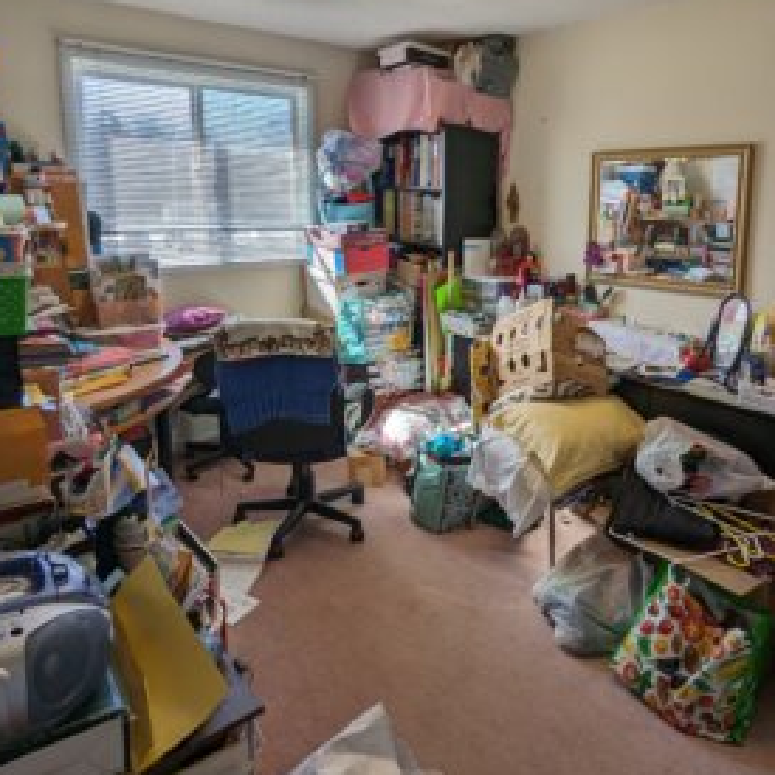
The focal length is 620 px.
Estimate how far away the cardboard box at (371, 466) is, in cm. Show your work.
Edges: (348, 468), (388, 468)
Real size ≈ 20.9 cm
Apparent size = 388 − 348 = 40 px
Depth = focal length × real size ÷ apparent size = 620 × 20.9 ÷ 40 = 323.9 cm
